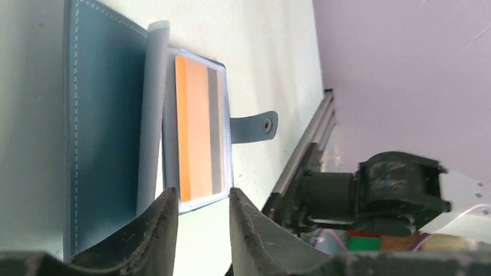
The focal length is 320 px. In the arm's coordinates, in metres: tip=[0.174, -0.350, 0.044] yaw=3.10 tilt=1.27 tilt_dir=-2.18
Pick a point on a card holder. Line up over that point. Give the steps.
Card holder: at (110, 155)
Spot straight below the gripper: (145, 192)
Gap right in the picture ~ -0.023 m
Gap up in the picture ~ 0.018 m
Picture right, in the arm's axes = (cos(yaw), sin(yaw)) = (cos(3.10), sin(3.10)) = (-0.999, 0.042)
Picture up, in the arm's axes = (-sin(yaw), cos(yaw)) = (-0.042, -0.999)
Move = gap right * picture right + gap up * picture up = -0.023 * (-0.999, 0.042) + 0.018 * (-0.042, -0.999) = (0.022, -0.019) m
New position = tip + move = (0.174, -0.350) + (0.022, -0.019) = (0.196, -0.369) m
Length of the move = sqrt(0.022**2 + (-0.019)**2) = 0.029 m
Lined up already (within 0.02 m)? 0.029 >= 0.02, so no
